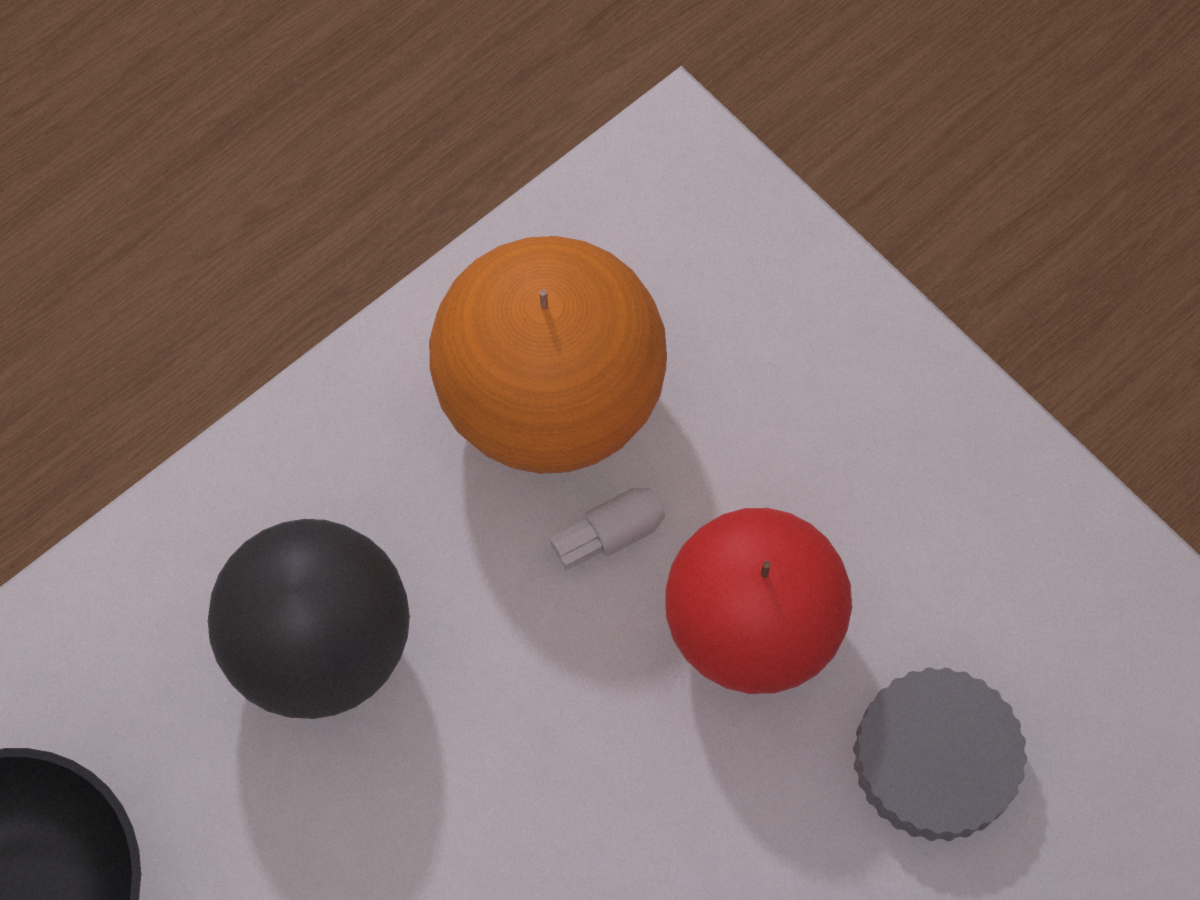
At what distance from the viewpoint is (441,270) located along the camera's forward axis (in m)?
0.706

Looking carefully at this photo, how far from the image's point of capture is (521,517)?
2.192ft

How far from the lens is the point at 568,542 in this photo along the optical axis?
651 mm

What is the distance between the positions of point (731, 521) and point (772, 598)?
1.27 inches

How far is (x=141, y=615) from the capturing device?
656 millimetres

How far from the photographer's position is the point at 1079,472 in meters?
0.673

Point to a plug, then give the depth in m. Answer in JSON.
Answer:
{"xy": [610, 527], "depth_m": 0.652}

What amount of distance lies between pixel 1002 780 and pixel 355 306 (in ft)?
3.270

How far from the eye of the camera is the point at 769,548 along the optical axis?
0.603m

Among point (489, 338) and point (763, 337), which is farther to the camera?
point (763, 337)

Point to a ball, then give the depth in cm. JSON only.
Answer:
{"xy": [308, 619], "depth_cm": 58.7}

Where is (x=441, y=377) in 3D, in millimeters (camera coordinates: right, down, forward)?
(-54, -25, 630)

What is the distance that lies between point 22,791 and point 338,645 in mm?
126

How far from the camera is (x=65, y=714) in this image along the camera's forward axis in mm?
643

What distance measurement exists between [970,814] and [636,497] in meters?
0.157

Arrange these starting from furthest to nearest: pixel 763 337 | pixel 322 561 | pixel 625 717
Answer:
1. pixel 763 337
2. pixel 625 717
3. pixel 322 561

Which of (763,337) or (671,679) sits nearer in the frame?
(671,679)

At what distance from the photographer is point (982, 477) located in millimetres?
673

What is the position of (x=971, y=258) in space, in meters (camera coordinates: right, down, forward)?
(0.309, -0.159, 1.539)
